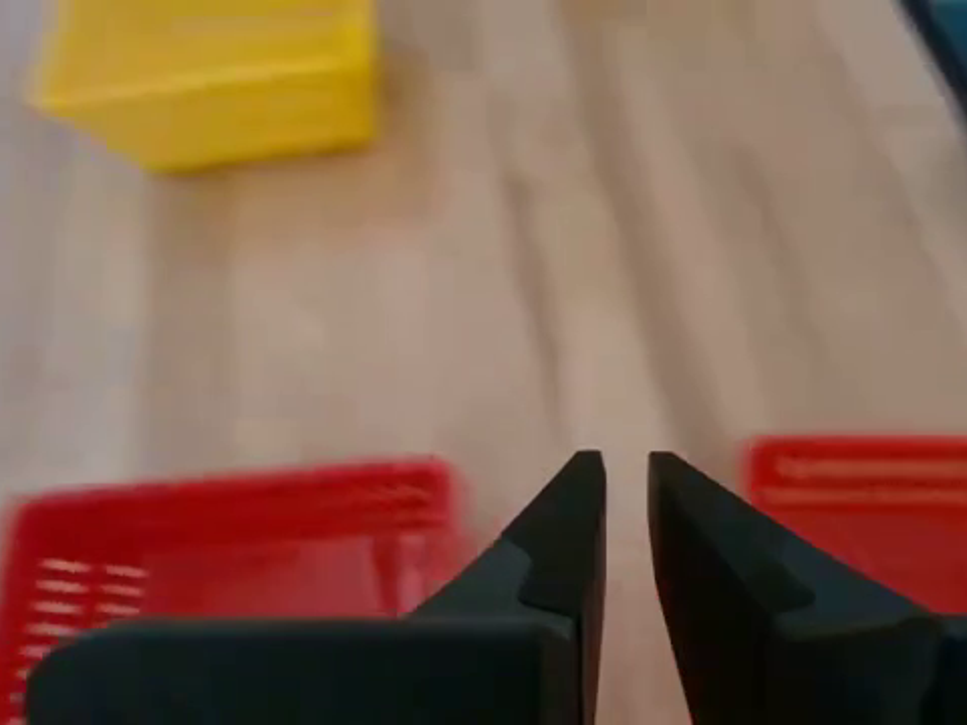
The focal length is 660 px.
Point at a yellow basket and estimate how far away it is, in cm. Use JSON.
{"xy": [206, 81], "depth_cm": 28.7}
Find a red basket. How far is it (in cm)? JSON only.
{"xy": [323, 542], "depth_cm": 26.4}
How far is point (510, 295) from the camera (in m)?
0.307
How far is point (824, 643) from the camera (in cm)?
4.7
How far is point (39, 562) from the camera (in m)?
0.224
